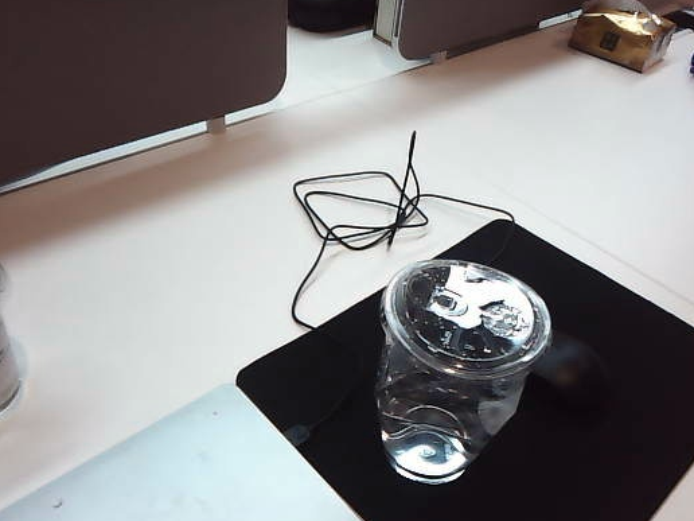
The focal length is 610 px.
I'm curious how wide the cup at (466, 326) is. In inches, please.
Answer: 3in
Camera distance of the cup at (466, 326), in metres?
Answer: 0.34m
